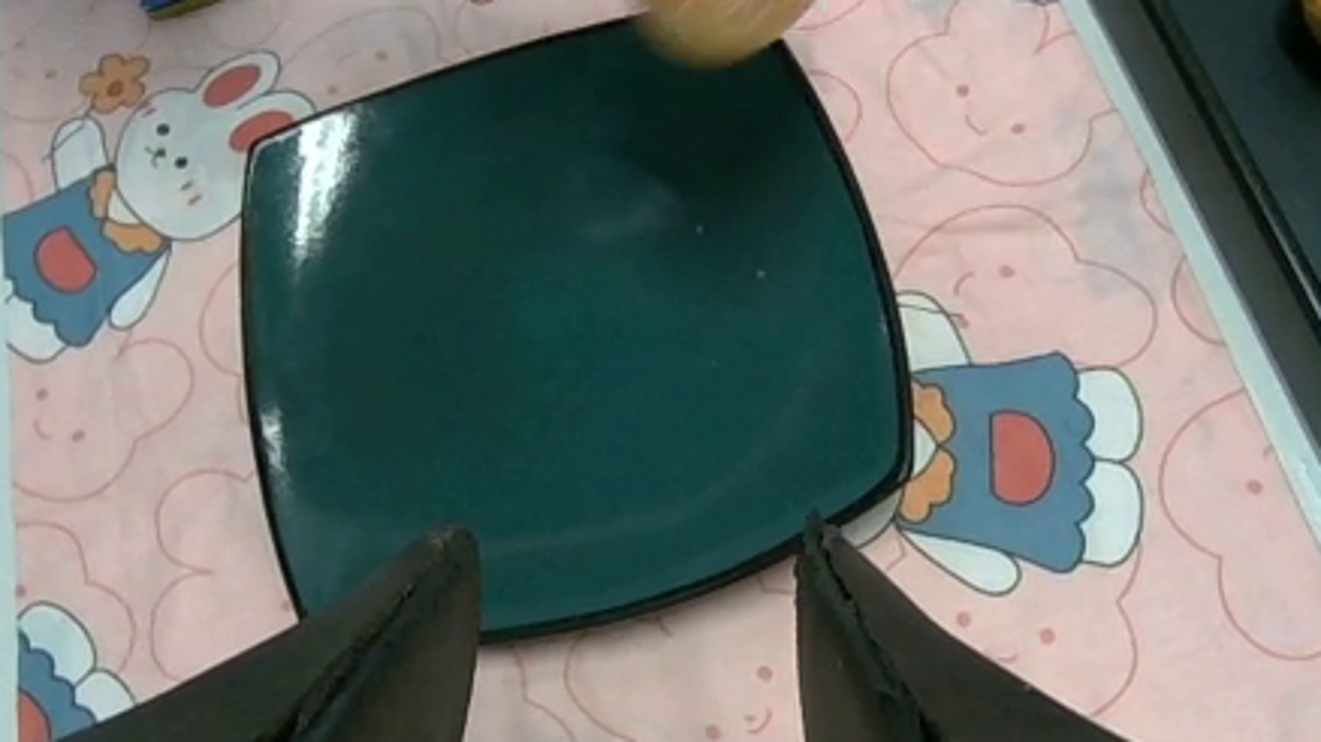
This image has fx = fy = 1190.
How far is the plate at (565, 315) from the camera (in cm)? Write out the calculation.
Physical span ≈ 18.7 cm
Edges: (252, 419), (880, 246)
Span in pixels = √((880 - 252)² + (419 - 246)²) = 651 px
Depth = focal length × physical span / span in pixels = 1190 × 18.7 / 651 = 34.2 cm
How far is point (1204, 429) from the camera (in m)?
0.31
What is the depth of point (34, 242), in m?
0.40
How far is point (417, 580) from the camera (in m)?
0.12
